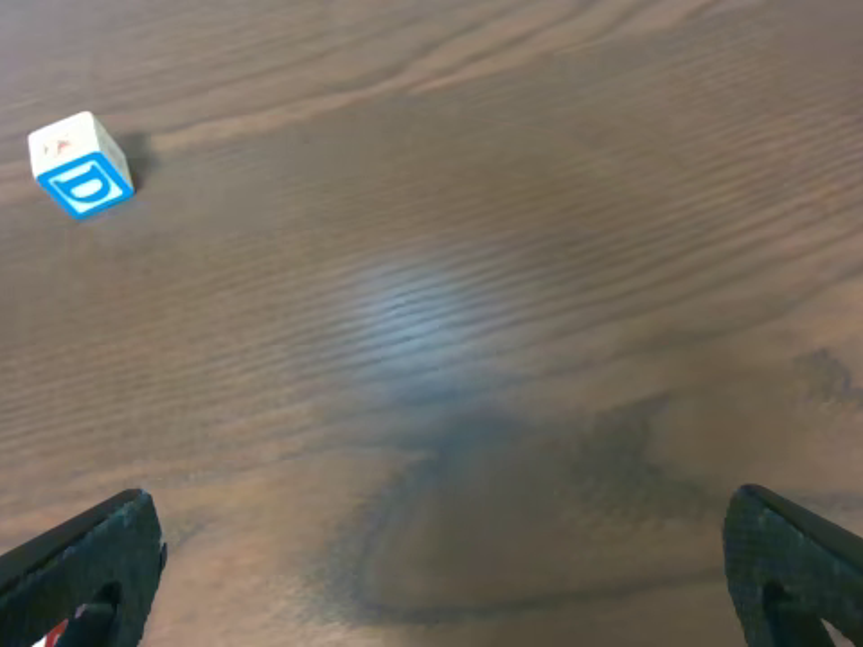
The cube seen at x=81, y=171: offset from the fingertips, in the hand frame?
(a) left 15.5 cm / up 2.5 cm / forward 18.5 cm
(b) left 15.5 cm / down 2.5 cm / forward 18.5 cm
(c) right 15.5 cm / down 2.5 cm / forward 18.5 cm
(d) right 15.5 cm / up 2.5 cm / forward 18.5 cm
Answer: (a)
